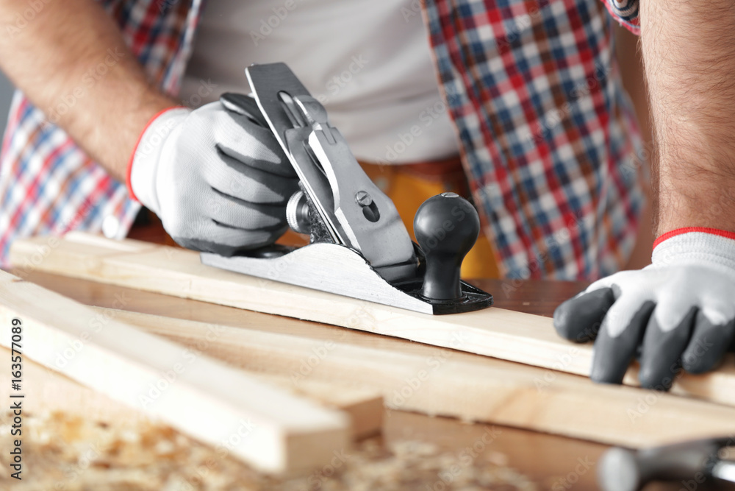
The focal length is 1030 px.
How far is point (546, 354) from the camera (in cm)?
62.3
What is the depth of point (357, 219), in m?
0.714
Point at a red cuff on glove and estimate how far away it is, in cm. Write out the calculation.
Location: (136, 150)
Edges: (128, 193), (166, 107)
Size in pixels = sqrt((166 - 128)**2 + (193 - 107)**2) = 94 px
Actual size ~ 8.0 cm
Depth = focal length * actual size / size in pixels = 1030 * 8.0 / 94 = 87.7 cm
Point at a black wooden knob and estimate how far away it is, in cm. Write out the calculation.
Location: (445, 242)
Edges: (440, 299), (449, 193)
Size in pixels = sqrt((449 - 440)**2 + (299 - 193)**2) = 106 px
Actual size ~ 7.0 cm
Depth = focal length * actual size / size in pixels = 1030 * 7.0 / 106 = 68.0 cm
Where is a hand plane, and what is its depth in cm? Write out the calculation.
Location: (353, 218)
Edges: (223, 96), (468, 311)
Size in pixels = sqrt((468 - 223)**2 + (311 - 96)**2) = 326 px
Actual size ~ 22.9 cm
Depth = focal length * actual size / size in pixels = 1030 * 22.9 / 326 = 72.4 cm
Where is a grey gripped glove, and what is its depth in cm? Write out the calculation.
Location: (214, 175)
Edges: (144, 131), (287, 225)
Size in pixels = sqrt((287 - 144)**2 + (225 - 131)**2) = 171 px
Actual size ~ 13.3 cm
Depth = focal length * actual size / size in pixels = 1030 * 13.3 / 171 = 80.1 cm
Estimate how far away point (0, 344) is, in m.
0.650
